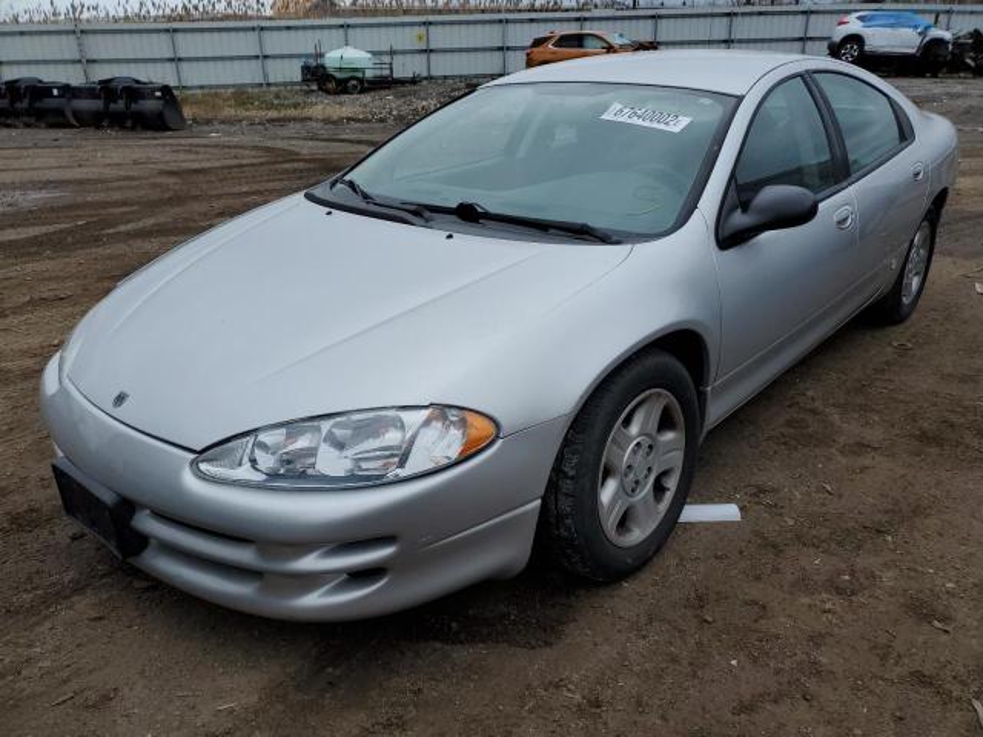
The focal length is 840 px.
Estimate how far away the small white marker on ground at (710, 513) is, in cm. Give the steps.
Endpoints: (680, 514), (740, 513)
Real size ≈ 21.7 cm
Size in the image = √((740 − 680)² + (514 − 513)²) = 60 px
Distance = focal length × real size ÷ size in the image = 840 × 21.7 ÷ 60 = 303.8 cm
